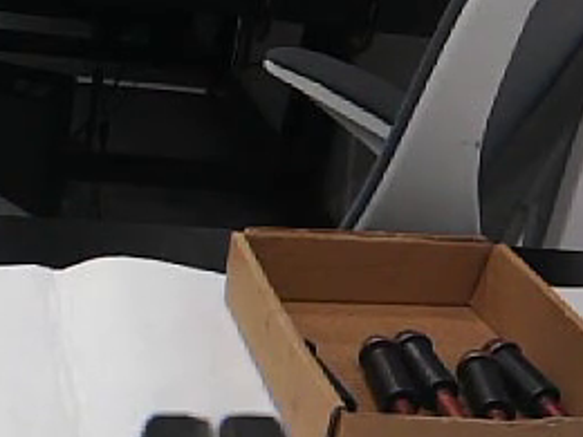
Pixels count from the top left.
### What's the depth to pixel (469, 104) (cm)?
65 cm

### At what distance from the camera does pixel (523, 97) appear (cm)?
84 cm

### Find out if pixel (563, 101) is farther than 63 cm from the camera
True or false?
True

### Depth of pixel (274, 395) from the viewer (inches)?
19 in

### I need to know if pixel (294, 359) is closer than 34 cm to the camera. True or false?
False

